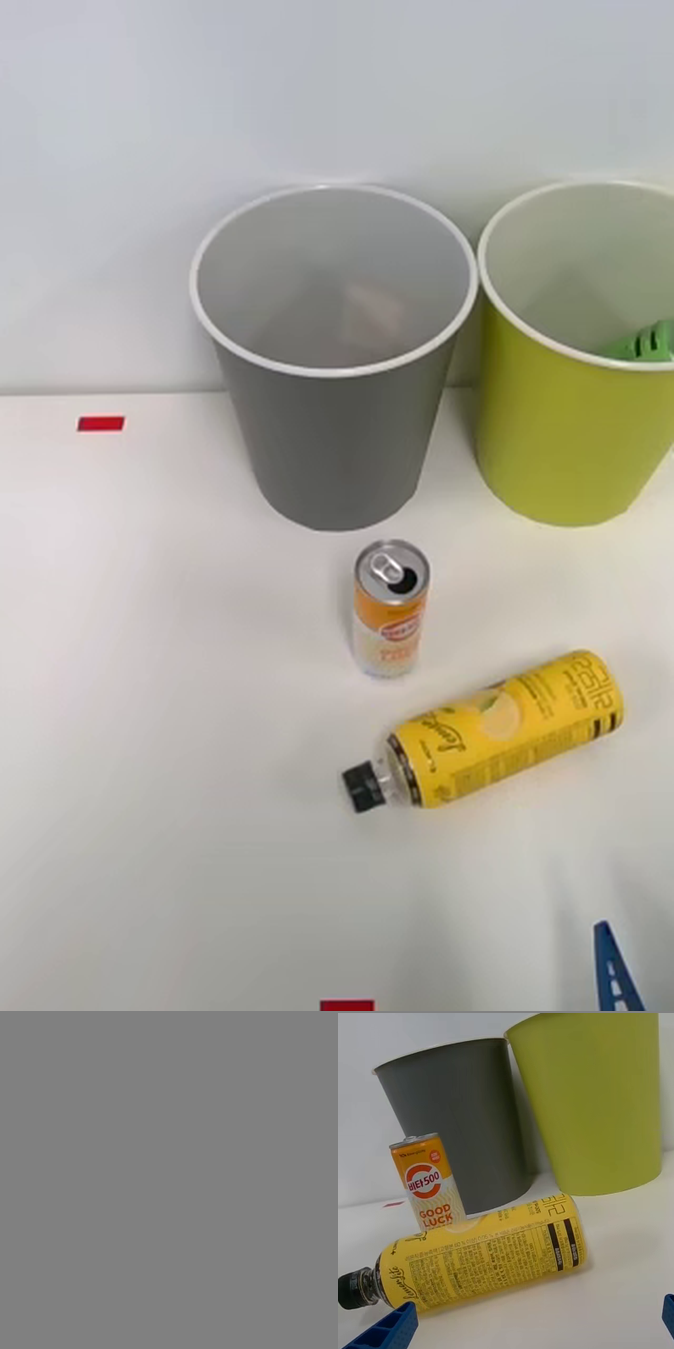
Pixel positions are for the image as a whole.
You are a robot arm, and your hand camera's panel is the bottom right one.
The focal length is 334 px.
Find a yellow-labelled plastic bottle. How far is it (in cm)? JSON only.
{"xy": [478, 1255], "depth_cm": 25.6}
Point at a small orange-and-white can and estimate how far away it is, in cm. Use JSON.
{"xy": [426, 1185], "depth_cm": 33.6}
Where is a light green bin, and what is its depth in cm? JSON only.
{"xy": [597, 1088], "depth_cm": 38.9}
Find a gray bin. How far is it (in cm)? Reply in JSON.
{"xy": [466, 1113], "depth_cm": 44.7}
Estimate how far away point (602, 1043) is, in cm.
36.6
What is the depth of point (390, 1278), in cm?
25.2
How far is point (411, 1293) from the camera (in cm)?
25.4
